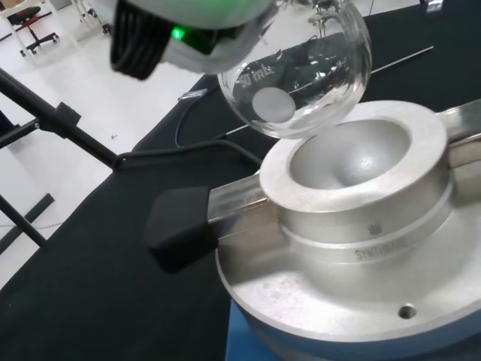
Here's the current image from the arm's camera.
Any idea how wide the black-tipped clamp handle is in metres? approximately 0.028 meters
